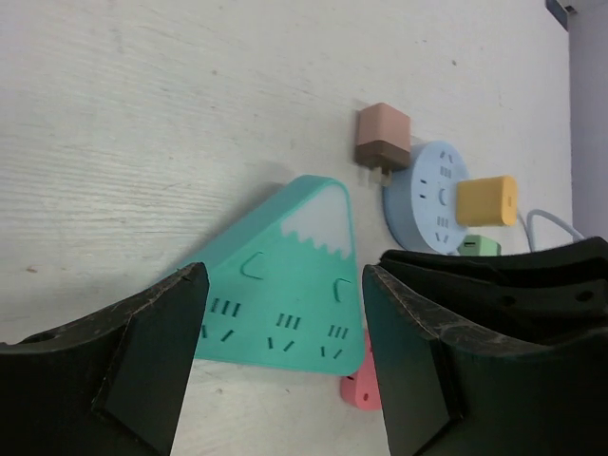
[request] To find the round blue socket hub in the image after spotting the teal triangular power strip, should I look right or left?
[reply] right
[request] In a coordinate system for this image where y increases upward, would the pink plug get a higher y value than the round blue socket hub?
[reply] no
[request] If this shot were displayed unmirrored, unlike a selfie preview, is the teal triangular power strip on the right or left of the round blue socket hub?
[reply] left
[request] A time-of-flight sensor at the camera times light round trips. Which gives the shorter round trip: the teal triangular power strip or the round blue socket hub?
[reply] the teal triangular power strip
